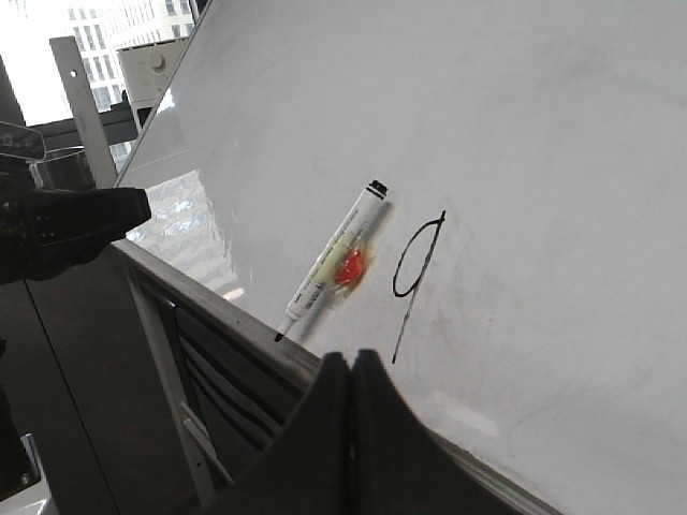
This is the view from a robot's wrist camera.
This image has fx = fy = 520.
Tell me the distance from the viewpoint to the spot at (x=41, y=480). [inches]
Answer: 18.4 in
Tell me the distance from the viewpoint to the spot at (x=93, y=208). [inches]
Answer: 13.6 in
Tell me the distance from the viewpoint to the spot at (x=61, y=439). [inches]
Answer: 42.5 in
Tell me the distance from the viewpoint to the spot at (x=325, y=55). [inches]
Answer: 21.6 in
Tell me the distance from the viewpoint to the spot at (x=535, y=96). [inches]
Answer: 13.2 in
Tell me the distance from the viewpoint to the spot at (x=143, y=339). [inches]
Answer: 43.1 in
